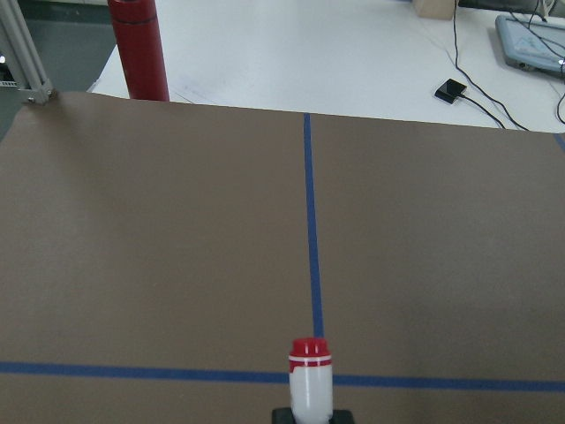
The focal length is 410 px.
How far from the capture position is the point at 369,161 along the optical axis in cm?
55.7

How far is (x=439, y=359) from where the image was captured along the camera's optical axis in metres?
0.40

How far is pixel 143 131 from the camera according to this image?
558mm

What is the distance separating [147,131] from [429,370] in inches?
17.67

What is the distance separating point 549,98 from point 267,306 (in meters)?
0.84

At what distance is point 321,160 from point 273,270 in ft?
0.60

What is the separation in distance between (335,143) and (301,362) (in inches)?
17.73

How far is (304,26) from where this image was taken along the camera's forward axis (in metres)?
1.00

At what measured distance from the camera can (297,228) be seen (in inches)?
18.82

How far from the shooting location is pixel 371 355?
391mm

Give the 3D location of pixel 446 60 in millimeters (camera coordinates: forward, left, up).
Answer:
(952, -381, 356)

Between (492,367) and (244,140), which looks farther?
(244,140)

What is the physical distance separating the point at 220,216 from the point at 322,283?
0.467ft

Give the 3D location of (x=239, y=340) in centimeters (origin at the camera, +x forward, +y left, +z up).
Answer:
(39.0, 4.1, -12.1)

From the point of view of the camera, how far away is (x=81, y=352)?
0.37 meters

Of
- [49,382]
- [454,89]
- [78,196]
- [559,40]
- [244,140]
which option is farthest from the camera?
[559,40]

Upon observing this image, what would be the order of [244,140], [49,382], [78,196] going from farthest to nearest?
[244,140] → [78,196] → [49,382]

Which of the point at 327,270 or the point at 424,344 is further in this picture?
the point at 327,270

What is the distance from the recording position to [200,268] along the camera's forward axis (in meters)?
0.43

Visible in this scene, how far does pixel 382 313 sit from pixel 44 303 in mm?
335

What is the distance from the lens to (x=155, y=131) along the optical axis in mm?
560

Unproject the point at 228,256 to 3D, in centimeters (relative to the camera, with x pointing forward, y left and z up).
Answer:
(44.7, 5.9, -4.7)

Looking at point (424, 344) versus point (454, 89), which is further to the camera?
point (454, 89)
